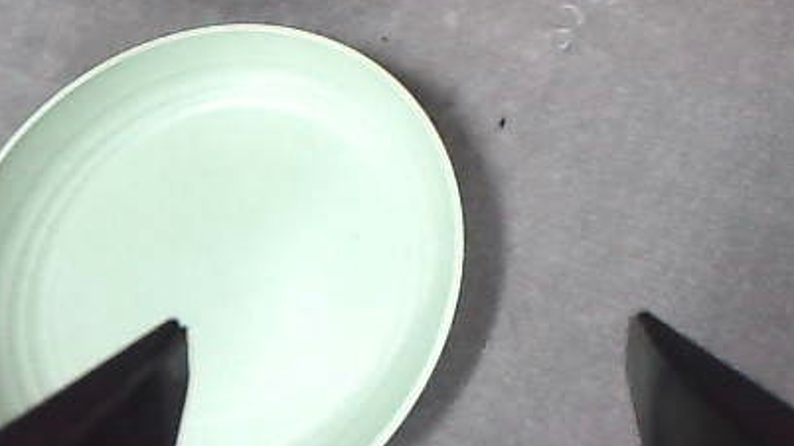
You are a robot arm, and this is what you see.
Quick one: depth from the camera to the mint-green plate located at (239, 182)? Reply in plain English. From the viewpoint of this photo, the mint-green plate is 36.0 cm away.
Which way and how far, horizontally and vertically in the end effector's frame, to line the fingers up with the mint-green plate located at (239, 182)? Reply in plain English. To line the gripper up with the mint-green plate located at (239, 182) in its own frame, it should move 6.8 cm to the left and 7.7 cm down.
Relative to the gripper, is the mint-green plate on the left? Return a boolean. true
